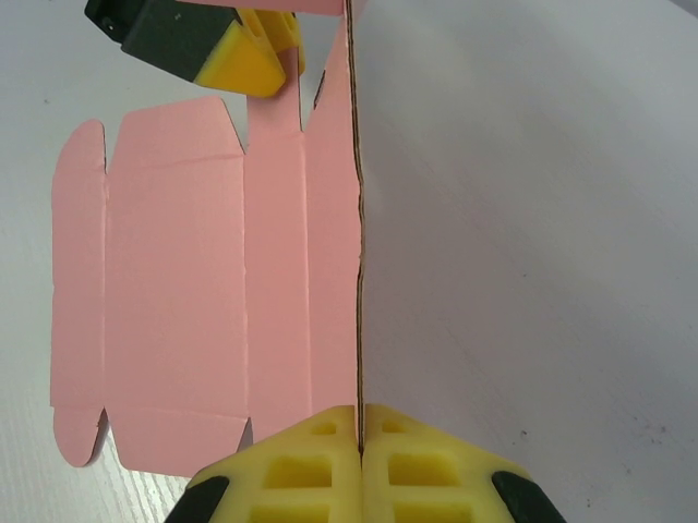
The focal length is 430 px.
Prompt: The spot at pixel (434,274) is how far from the camera?
Response: 271 mm

Prompt: How far from the camera would you say the paper box @ (175,294) is?
Response: 248 mm

Prompt: In terms of distance from the camera, does the table @ (524,272) exceed the spot at pixel (251,478)? (yes/no)
Response: Yes

Prompt: Order the spot at pixel (292,458) and the spot at pixel (481,245) by distance to the camera: which is closest?
Response: The spot at pixel (292,458)

Prompt: Depth estimate for the spot at pixel (466,271), please.
Response: 269 mm

Prompt: Checking: how far is the paper box @ (175,294) from the table @ (524,272)?
Response: 212 mm

